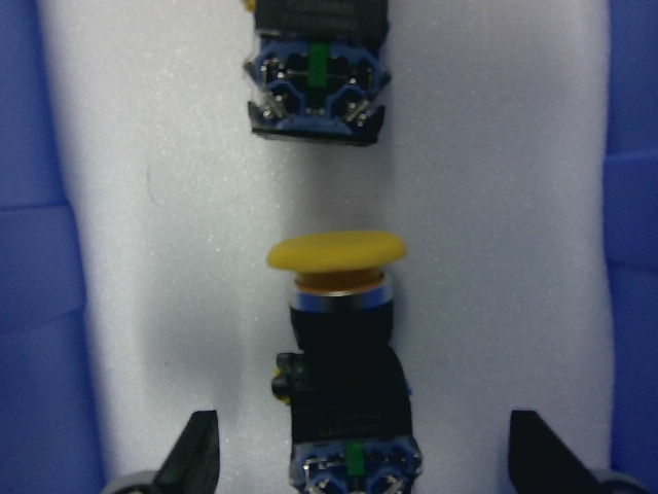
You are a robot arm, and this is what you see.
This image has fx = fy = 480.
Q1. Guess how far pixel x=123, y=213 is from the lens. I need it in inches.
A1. Its depth is about 5.9 in.

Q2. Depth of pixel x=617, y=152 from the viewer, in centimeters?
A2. Pixel x=617, y=152 sits about 14.4 cm away.

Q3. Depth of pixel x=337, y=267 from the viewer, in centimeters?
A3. Its depth is about 12.8 cm.

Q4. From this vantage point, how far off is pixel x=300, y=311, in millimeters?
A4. About 129 mm from the camera.

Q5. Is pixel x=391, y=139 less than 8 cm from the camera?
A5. No.

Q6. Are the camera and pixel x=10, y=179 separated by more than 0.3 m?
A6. No.

